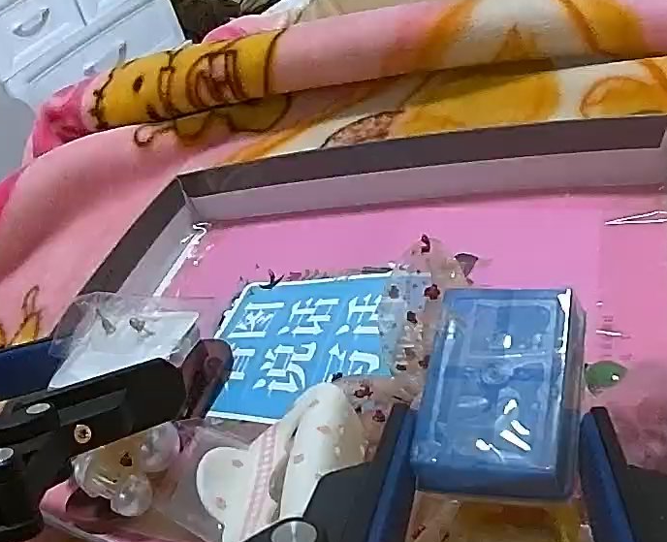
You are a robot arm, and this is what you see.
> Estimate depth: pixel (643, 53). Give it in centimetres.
About 33.9 centimetres.
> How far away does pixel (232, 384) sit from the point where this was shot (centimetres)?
About 26.5 centimetres.
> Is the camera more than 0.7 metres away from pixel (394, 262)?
No.
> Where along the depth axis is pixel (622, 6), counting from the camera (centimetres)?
About 33.6 centimetres.
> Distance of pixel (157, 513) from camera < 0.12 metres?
No.
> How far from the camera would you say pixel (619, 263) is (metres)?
About 0.230 metres.
